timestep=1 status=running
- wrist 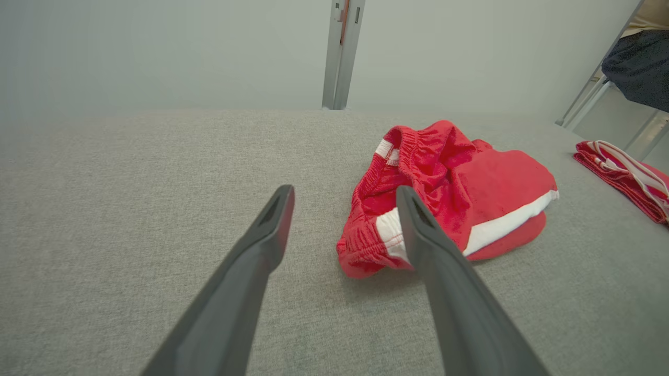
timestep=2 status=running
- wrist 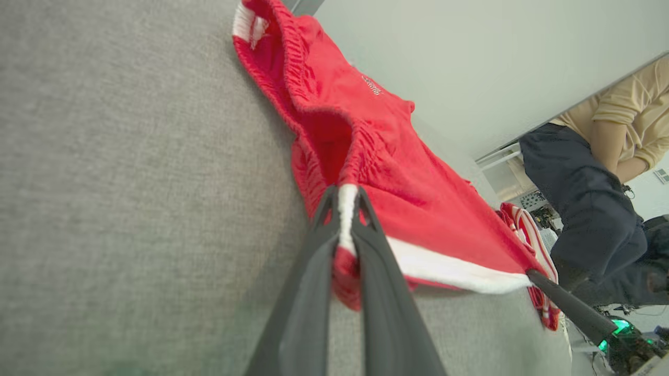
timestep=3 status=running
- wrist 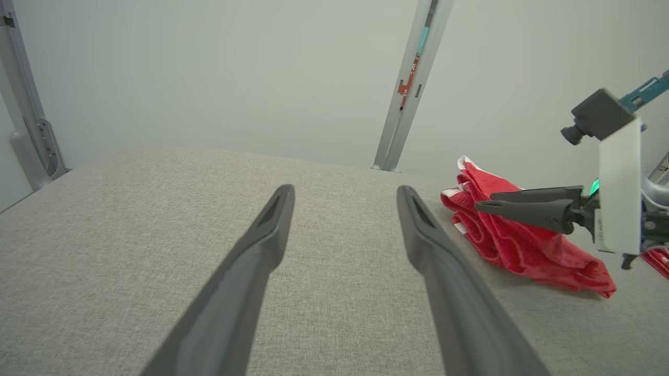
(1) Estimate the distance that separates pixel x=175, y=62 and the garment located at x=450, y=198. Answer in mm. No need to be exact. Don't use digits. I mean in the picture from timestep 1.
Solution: Six hundred eighty-two millimetres.
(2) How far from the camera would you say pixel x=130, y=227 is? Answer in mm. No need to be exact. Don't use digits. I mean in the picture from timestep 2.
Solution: Eighty-nine millimetres.
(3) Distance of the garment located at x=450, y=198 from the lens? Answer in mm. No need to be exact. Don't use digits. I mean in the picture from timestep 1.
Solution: Two hundred twenty millimetres.
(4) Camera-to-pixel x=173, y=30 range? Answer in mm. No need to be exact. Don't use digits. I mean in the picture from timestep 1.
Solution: Five hundred fifty-eight millimetres.
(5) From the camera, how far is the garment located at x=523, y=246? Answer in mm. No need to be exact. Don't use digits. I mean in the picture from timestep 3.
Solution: Two hundred sixty-six millimetres.
